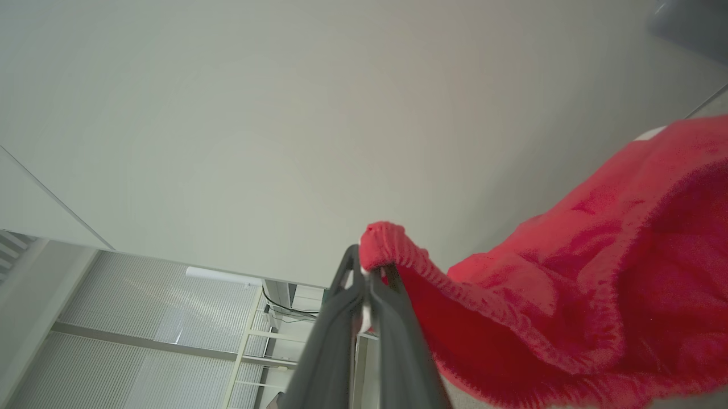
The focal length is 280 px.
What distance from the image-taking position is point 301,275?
0.848 metres

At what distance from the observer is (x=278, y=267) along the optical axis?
81.9 centimetres
